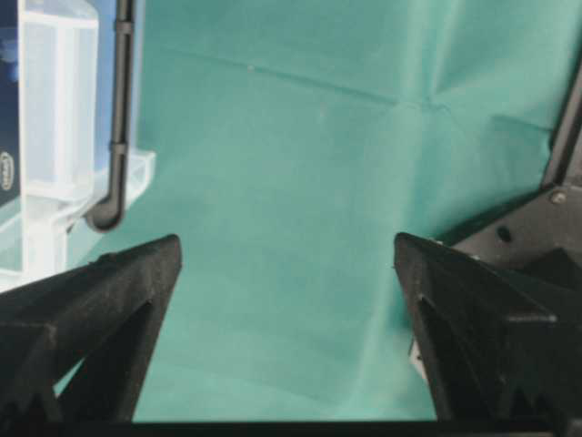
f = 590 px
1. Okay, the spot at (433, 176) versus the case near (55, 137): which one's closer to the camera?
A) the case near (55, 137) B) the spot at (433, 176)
A) the case near (55, 137)
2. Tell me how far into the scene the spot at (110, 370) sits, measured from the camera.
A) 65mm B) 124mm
B) 124mm
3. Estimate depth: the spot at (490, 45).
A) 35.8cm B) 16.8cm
A) 35.8cm
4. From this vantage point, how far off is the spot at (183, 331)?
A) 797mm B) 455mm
B) 455mm
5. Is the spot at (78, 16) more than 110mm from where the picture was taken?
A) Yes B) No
A) Yes
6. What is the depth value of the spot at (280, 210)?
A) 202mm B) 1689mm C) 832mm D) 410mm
D) 410mm
